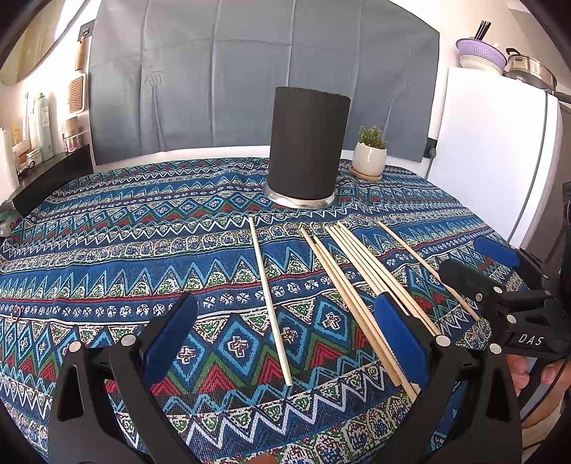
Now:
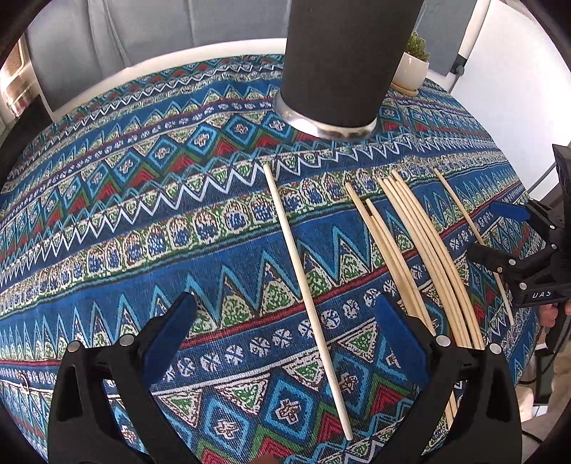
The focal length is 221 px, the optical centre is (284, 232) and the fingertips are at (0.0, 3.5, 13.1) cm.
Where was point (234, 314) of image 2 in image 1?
[216, 280]
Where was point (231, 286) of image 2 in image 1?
[218, 268]
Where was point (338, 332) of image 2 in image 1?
[282, 299]
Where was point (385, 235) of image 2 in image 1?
[325, 253]
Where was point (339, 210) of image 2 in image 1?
[292, 239]
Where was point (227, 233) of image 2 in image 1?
[221, 245]
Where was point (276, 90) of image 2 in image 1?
[265, 181]
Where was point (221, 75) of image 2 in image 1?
[230, 169]
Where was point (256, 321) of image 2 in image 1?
[228, 285]
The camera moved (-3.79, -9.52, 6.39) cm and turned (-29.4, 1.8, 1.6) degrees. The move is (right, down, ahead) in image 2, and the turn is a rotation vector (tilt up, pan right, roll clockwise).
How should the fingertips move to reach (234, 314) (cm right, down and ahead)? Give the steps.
Same point in image 1: (216, 280)
Lens distortion: small
Without the rotation = (216, 280) rotated by (29.4, -1.8, -1.6) degrees = (206, 166)
Disparity in y = 166 - 314 = -148 px
Pixels from centre = 166 - 232 = -66 px
Depth = (focal length * move down - pixels from centre * move ahead) / disparity = (221 * (-9.52) - (-66) * 6.39) / (-148) = (-2103.92 - (-421.74)) / (-148) = -1682.18 / (-148) = 11.4 cm
Right of the camera: about -2.8 cm
Down from the camera: about 4.5 cm
Offset = (right, down, depth) - fingertips = (-2.8, 4.5, 11.4) - (0.0, 3.5, 13.1) = (-2.8, 1.0, -1.7) cm
Would the fingertips close on that exact spot? maybe
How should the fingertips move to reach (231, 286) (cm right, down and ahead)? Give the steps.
Same point in image 1: (218, 268)
Lens distortion: small
Without the rotation = (218, 268) rotated by (29.4, -1.8, -1.6) degrees = (206, 153)
Disparity in y = 153 - 286 = -133 px
Pixels from centre = 153 - 232 = -79 px
Depth = (focal length * move down - pixels from centre * move ahead) / disparity = (221 * (-9.52) - (-79) * 6.39) / (-133) = (-2103.92 - (-504.81)) / (-133) = -1599.11 / (-133) = 12.0 cm
Right of the camera: about -3.0 cm
Down from the camera: about 3.1 cm
Offset = (right, down, depth) - fingertips = (-3.0, 3.1, 12.0) - (0.0, 3.5, 13.1) = (-3.0, -0.4, -1.1) cm
Would the fingertips close on that exact spot? maybe
